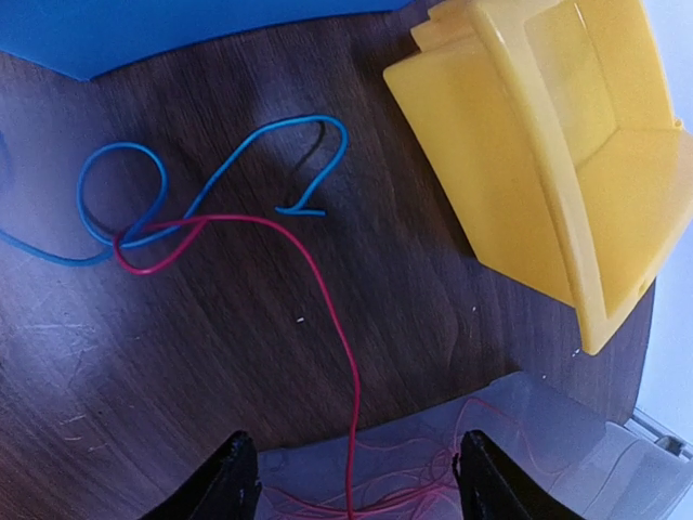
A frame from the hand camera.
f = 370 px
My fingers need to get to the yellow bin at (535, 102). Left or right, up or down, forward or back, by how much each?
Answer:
Right 4.0 cm, up 9.1 cm and forward 1.6 cm
